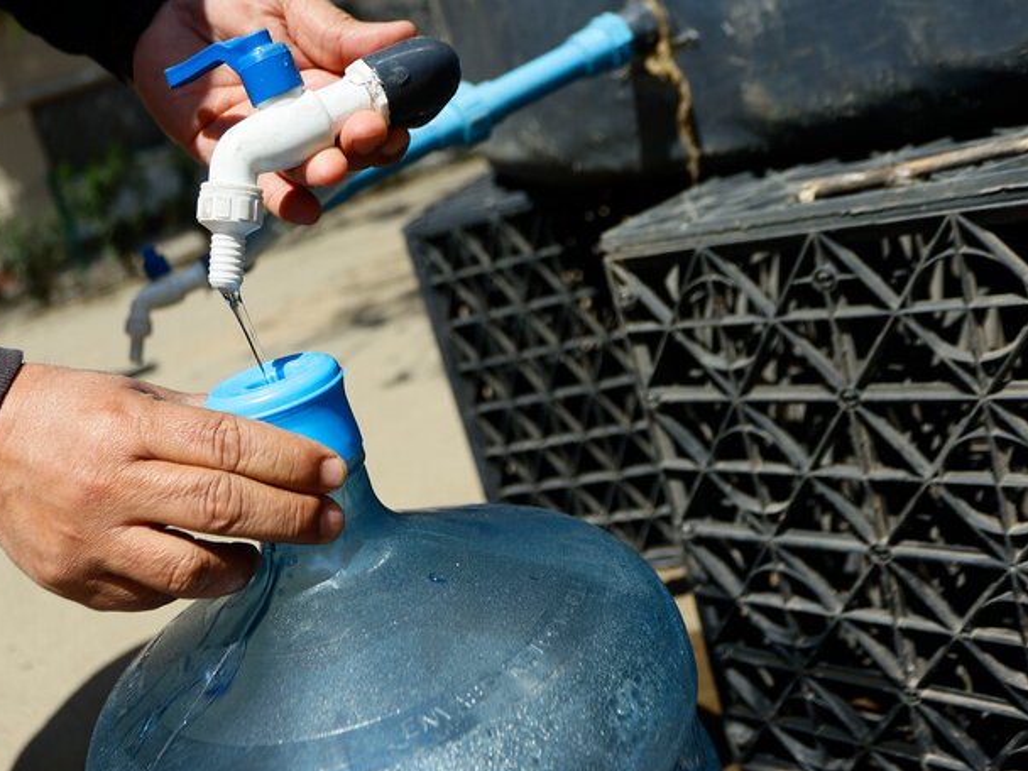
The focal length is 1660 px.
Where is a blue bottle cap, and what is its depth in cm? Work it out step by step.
Pixel: (295, 399)
Opposite edges: (222, 381), (357, 421)
Apparent size = sqrt((357 - 222)**2 + (421 - 381)**2) = 141 px
True size ~ 5.3 cm
Depth = focal length * true size / apparent size = 1660 * 5.3 / 141 = 62.4 cm
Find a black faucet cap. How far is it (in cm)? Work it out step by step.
Pixel: (416, 78)
Opposite edges: (413, 127), (420, 36)
Apparent size = sqrt((420 - 413)**2 + (127 - 36)**2) = 91 px
True size ~ 3.8 cm
Depth = focal length * true size / apparent size = 1660 * 3.8 / 91 = 69.3 cm
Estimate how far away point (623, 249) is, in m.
0.87
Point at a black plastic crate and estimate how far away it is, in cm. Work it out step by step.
Pixel: (541, 360)
Opposite edges: (467, 188), (653, 560)
Apparent size = sqrt((653 - 467)**2 + (560 - 188)**2) = 416 px
True size ~ 29.0 cm
Depth = focal length * true size / apparent size = 1660 * 29.0 / 416 = 115.7 cm
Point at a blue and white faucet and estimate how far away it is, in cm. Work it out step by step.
Pixel: (300, 125)
Opposite edges: (195, 213), (435, 41)
Apparent size = sqrt((435 - 195)**2 + (213 - 41)**2) = 295 px
True size ~ 11.8 cm
Depth = focal length * true size / apparent size = 1660 * 11.8 / 295 = 66.4 cm
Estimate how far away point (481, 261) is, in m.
1.14
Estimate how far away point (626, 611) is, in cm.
69.4
